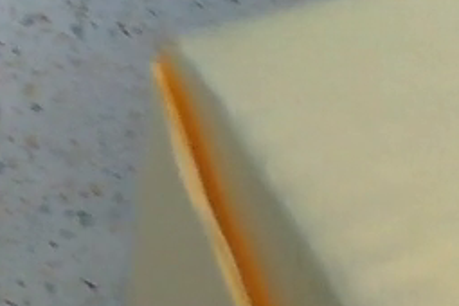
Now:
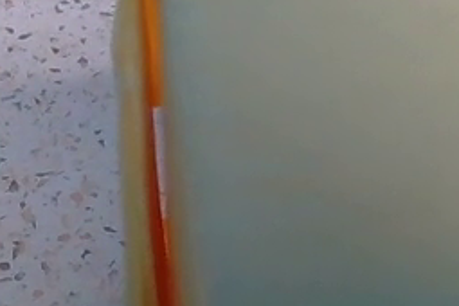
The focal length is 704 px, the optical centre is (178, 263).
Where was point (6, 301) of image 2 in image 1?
out of view
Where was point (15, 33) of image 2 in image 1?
out of view
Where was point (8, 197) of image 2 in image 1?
out of view
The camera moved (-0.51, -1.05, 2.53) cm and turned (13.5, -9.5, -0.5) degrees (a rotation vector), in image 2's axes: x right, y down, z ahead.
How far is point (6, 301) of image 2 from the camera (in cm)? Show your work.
Match in image 1: out of view, so can't triangulate
Depth ≈ 14.8 cm
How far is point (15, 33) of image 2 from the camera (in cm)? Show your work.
Match in image 1: out of view, so can't triangulate
Depth ≈ 18.2 cm
